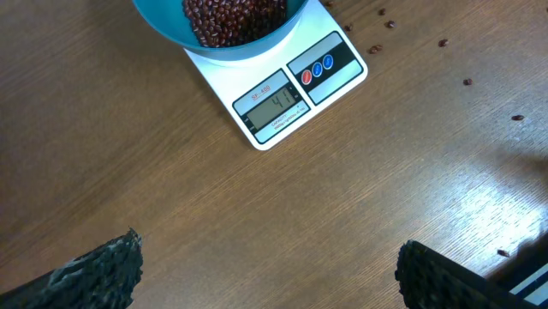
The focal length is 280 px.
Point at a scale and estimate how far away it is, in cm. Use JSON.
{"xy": [275, 88], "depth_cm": 30.2}
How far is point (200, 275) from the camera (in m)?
0.31
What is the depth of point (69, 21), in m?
0.34
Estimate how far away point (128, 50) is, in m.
0.34
